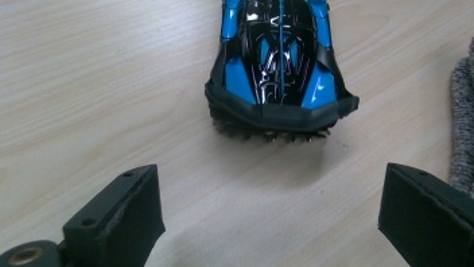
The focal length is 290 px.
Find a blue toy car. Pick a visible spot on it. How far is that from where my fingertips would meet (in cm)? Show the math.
Where the fingertips would meet: pixel (267, 181), depth: about 11.4 cm
Blue toy car: pixel (276, 93), depth: about 13.7 cm
Forward = object depth - fingertip depth = 13.7 - 11.4 = 2.3 cm
Right of the fingertips: about 0.6 cm
Down from the fingertips: about -3.9 cm
Total distance = sqrt(forward^2 + right^2 + down^2) = sqrt(2.3^2 + 0.6^2 + (-3.9)^2) = 4.6 cm
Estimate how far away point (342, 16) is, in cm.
21.5
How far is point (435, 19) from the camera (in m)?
0.221
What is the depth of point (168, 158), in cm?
15.0
